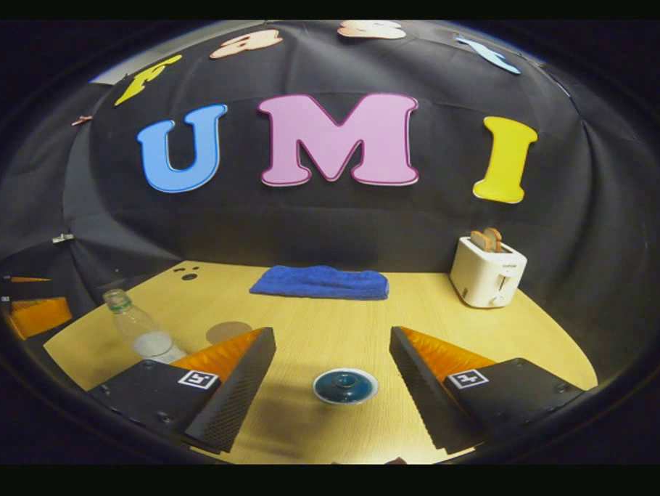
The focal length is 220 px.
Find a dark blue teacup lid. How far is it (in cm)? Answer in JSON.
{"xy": [346, 385], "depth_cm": 27.2}
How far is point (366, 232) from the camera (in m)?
0.548
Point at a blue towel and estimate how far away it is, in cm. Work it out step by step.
Position in the image: (317, 281)
Endpoints: (259, 278), (388, 285)
Span in pixels = sqrt((388 - 259)**2 + (285 - 278)**2) = 129 px
Actual span ~ 34.9 cm
Distance from the camera = focal length * actual span / span in pixels = 220 * 34.9 / 129 = 59.5 cm
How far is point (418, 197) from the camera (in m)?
0.478
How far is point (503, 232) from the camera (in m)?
0.505
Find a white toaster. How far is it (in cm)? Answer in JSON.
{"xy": [487, 272], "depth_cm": 39.4}
